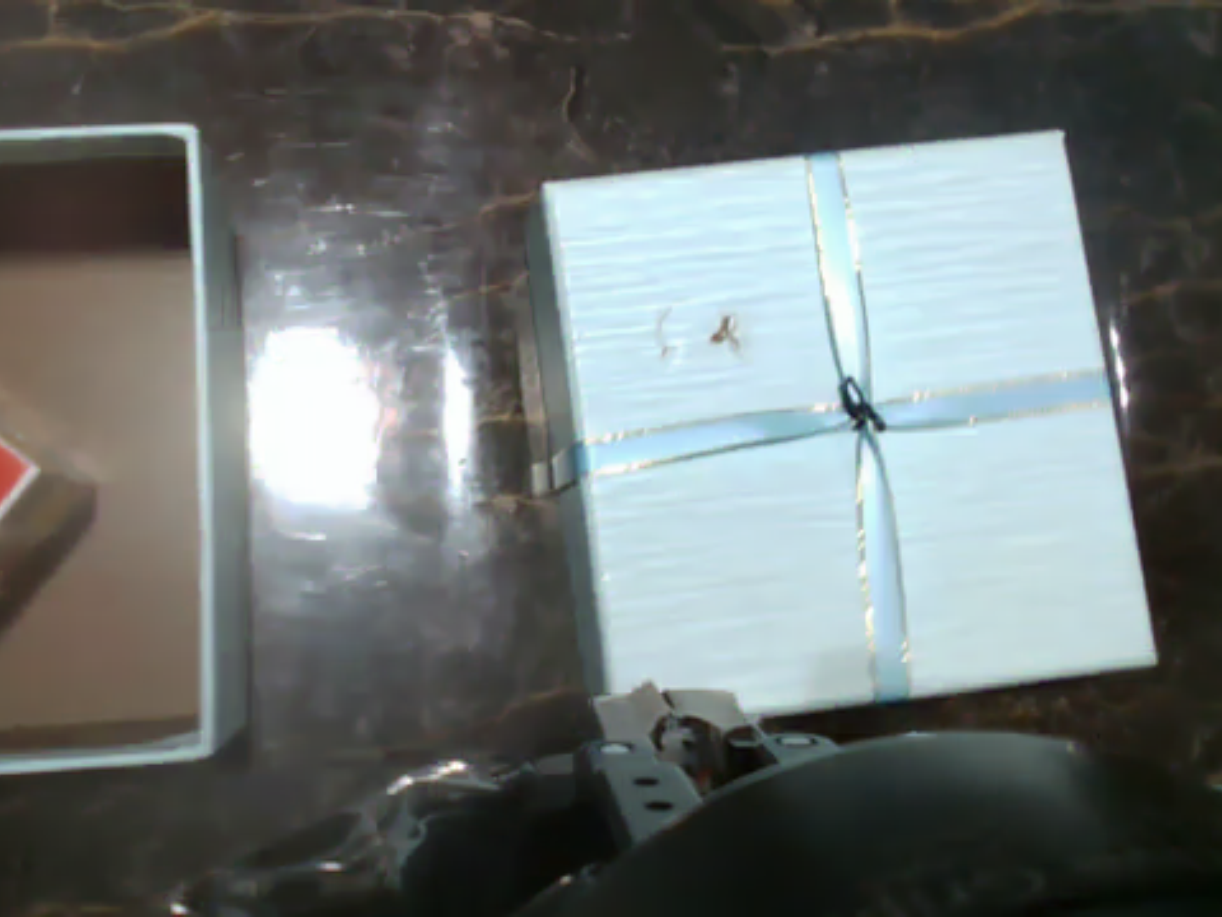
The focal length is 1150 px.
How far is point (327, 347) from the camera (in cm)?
33.6
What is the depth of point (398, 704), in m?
0.327
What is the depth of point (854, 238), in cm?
30.9
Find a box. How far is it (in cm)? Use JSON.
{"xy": [823, 396], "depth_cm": 30.5}
